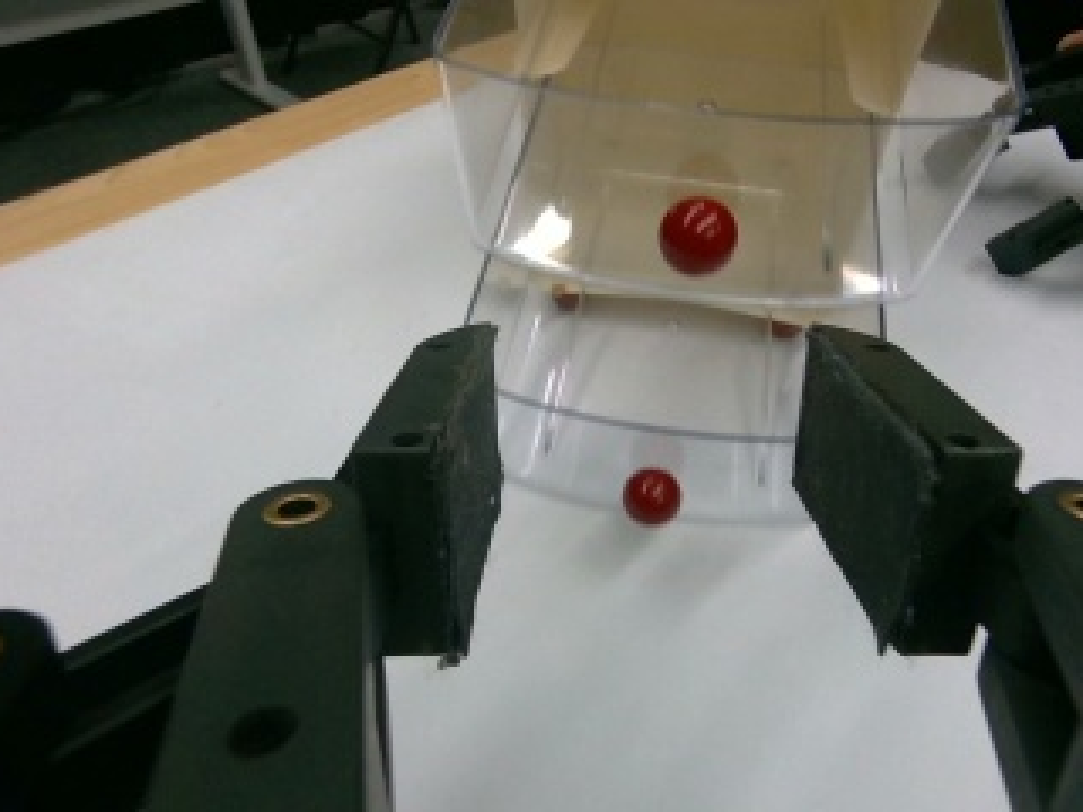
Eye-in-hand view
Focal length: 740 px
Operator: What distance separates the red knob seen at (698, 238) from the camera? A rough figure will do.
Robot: ~16 centimetres.
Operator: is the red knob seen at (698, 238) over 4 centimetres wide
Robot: No.
